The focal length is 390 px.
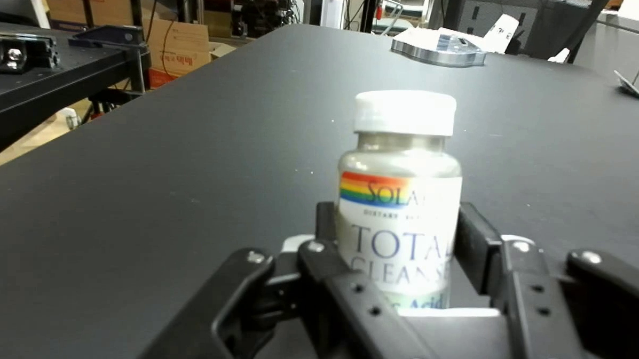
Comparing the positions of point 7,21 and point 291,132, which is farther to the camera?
point 7,21

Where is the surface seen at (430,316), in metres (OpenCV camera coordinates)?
(0.027, 0.034, 0.095)

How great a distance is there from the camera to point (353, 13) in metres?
4.192

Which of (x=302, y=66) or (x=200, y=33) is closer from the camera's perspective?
(x=302, y=66)

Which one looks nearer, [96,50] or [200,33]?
[96,50]

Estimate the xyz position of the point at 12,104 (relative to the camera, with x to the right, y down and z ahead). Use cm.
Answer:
(-30.1, -7.4, 39.0)

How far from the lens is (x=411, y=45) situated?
0.763 meters

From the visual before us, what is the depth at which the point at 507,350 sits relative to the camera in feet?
0.276

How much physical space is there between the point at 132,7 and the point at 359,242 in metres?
2.789

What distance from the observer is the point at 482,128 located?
1.494 feet

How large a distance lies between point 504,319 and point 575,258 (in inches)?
1.59

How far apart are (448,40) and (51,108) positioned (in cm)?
74.1

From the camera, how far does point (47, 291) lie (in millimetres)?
190

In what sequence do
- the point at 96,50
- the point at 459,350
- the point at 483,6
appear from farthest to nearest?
the point at 483,6, the point at 96,50, the point at 459,350

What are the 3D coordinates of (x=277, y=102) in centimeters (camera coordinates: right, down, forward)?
(-4.9, -9.0, 45.8)

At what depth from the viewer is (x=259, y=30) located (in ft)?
13.017

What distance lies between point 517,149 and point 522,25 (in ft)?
8.907

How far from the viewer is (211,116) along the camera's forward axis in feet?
1.319

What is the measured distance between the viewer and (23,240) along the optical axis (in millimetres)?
219

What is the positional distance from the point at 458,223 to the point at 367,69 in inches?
20.59

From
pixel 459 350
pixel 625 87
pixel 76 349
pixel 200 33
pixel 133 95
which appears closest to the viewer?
pixel 459 350

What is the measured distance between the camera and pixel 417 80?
1.992 ft

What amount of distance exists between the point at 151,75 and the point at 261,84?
7.589ft
